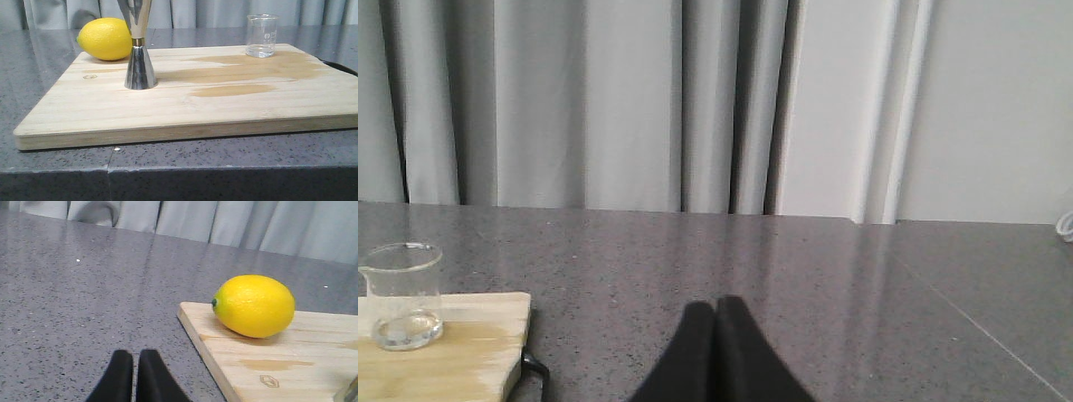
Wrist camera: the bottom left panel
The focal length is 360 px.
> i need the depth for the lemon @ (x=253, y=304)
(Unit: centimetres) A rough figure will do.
35
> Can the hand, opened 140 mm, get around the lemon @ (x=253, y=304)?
Yes
